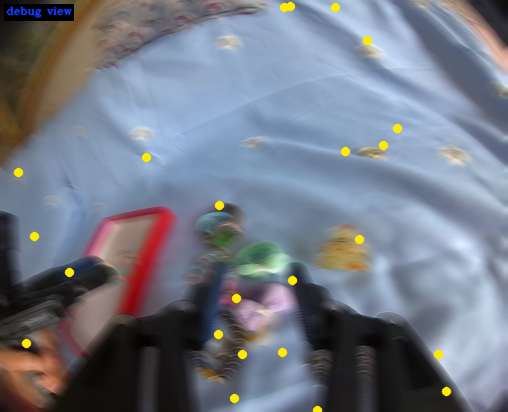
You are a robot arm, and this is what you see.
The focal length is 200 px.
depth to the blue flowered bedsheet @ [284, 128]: 348mm
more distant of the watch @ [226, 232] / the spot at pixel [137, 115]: The spot at pixel [137, 115]
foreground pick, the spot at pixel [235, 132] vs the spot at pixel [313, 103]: The spot at pixel [313, 103]
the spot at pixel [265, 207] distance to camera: 241mm
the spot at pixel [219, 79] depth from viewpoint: 409mm
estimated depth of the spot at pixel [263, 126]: 377mm
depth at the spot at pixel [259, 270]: 174mm
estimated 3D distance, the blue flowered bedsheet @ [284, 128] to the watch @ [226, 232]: 226mm
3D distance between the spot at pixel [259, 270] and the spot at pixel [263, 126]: 295mm
